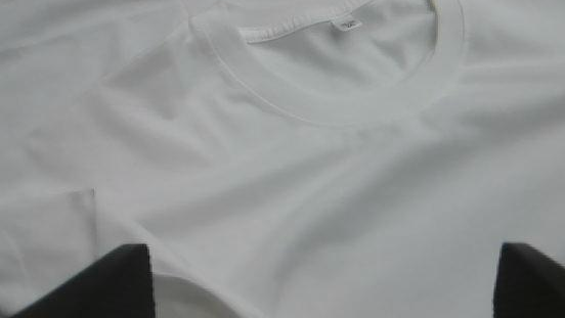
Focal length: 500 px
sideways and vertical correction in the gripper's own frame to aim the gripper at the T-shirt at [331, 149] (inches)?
Move 0.2 in right and 1.6 in down.
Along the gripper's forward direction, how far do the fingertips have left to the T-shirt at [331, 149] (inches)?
Something like 7.4 in.
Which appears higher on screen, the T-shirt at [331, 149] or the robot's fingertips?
The T-shirt at [331, 149] is higher in the picture.
